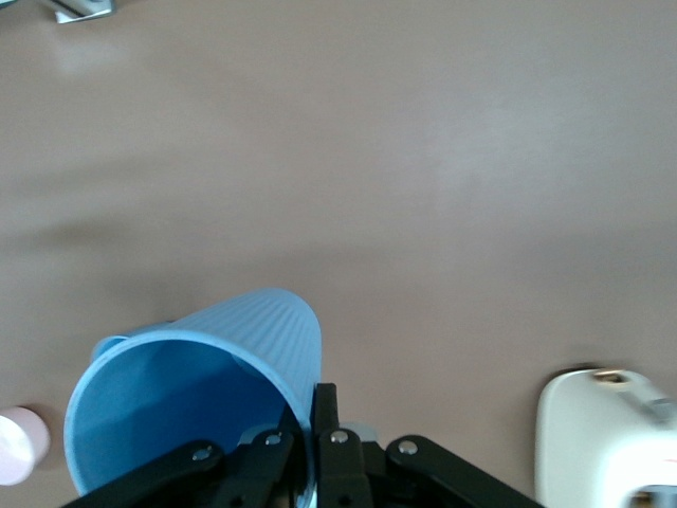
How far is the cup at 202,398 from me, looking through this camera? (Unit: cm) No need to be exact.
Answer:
20 cm
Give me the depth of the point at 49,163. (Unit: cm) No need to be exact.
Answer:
61 cm
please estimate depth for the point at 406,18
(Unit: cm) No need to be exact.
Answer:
51 cm
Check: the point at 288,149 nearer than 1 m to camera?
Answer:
yes
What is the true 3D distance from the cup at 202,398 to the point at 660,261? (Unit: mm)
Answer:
572 mm
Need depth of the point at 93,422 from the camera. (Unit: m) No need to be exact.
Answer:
0.14 m
